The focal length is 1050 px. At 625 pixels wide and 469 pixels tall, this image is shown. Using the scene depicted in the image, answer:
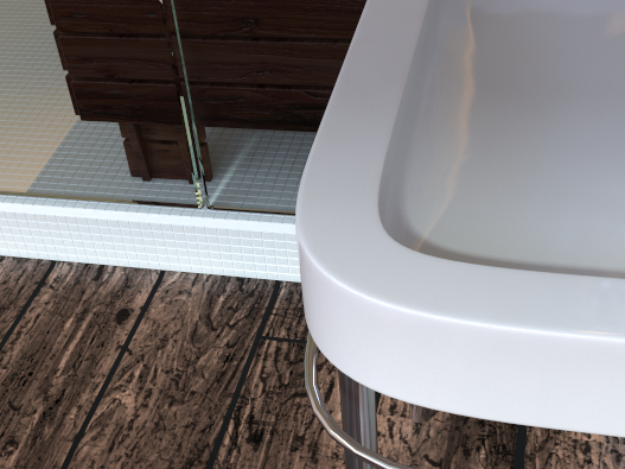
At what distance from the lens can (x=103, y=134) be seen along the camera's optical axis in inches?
67.2

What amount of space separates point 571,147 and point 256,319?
3.24 feet

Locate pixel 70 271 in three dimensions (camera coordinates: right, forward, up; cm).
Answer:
(-44, 189, -7)

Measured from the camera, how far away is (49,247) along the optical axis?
1.89 meters

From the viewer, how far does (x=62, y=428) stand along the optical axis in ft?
5.22

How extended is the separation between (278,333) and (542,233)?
1.02m

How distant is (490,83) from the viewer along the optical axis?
36.2 inches

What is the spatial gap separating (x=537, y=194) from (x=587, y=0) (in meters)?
0.32

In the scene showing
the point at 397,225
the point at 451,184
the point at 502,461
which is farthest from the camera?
the point at 502,461

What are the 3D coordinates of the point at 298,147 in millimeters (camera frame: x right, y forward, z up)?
(-23, 1647, 136)

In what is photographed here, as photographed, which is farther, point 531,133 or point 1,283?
point 1,283

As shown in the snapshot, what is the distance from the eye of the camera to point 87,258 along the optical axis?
6.20 ft

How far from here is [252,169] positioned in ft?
5.57

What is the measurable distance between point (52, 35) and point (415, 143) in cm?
93

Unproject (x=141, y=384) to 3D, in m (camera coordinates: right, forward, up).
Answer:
(-0.27, 1.66, -0.24)

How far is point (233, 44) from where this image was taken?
154cm

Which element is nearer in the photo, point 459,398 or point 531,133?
point 459,398

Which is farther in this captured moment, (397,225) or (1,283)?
(1,283)

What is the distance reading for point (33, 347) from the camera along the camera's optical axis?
68.3 inches

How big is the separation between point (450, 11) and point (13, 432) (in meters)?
0.98

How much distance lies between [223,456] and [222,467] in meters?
0.02

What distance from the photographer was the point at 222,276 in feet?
6.07

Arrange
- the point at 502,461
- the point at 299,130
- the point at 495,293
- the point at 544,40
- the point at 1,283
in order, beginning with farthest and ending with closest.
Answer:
1. the point at 1,283
2. the point at 299,130
3. the point at 502,461
4. the point at 544,40
5. the point at 495,293
